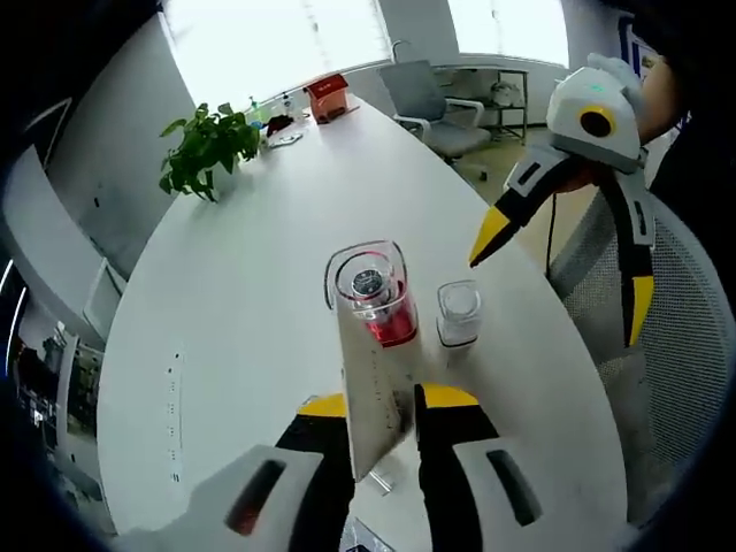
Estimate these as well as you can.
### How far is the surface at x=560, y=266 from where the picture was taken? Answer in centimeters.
Approximately 23.7 cm.

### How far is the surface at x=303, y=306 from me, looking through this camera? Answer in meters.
0.321 m from the camera.

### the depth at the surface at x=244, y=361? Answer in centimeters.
Approximately 28.7 cm.

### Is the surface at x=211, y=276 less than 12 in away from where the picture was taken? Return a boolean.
False

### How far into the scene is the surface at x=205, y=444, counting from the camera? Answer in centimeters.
The camera is 21.6 cm from the surface at x=205, y=444.

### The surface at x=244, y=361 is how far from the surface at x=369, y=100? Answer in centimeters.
224.4 cm or so.

